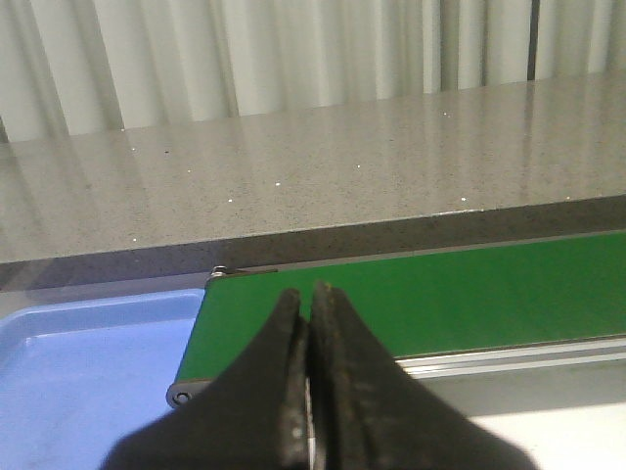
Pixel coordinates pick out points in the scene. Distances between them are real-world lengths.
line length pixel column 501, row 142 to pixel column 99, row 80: 87.5 centimeters
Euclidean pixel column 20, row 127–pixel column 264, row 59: 59.5 centimeters
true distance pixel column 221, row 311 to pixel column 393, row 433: 42.0 centimeters
